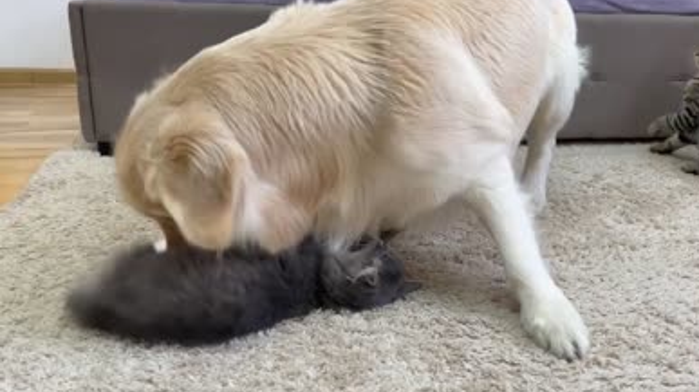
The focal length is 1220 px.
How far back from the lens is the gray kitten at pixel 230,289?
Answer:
around 124 centimeters
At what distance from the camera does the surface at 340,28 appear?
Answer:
around 124 centimeters
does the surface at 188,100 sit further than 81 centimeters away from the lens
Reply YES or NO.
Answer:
YES
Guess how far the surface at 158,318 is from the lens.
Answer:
around 123 centimeters
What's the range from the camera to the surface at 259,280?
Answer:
around 126 centimeters
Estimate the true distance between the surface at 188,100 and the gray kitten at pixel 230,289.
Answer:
around 21 centimeters
